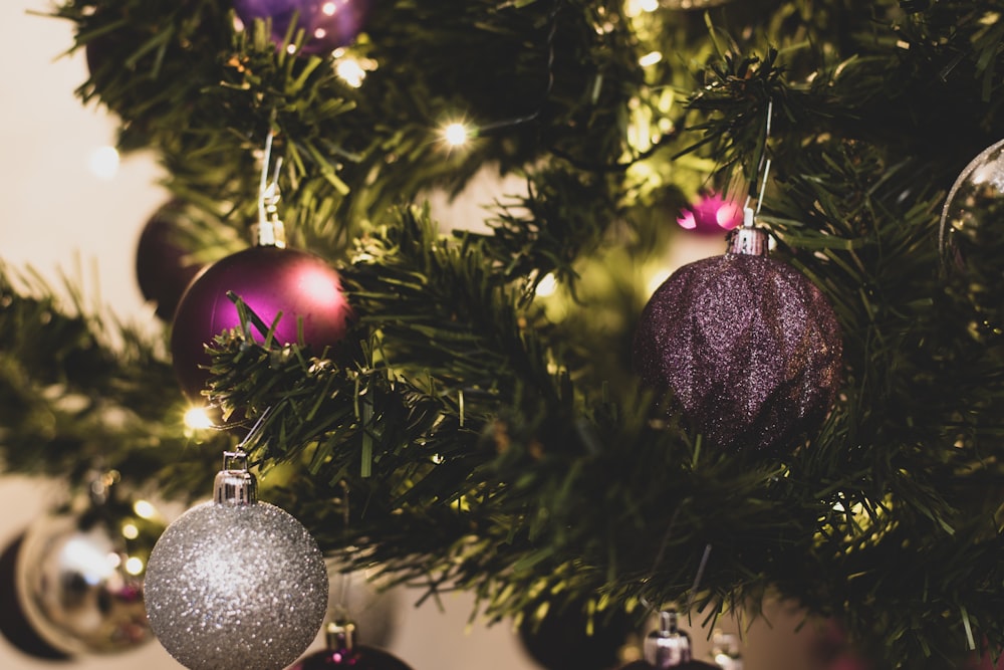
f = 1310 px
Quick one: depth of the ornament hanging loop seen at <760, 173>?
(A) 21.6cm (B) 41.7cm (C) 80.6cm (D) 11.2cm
B
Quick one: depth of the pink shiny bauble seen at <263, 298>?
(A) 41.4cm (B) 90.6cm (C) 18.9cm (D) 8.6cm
A
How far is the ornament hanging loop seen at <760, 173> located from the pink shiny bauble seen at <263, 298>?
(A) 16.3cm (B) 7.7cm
A
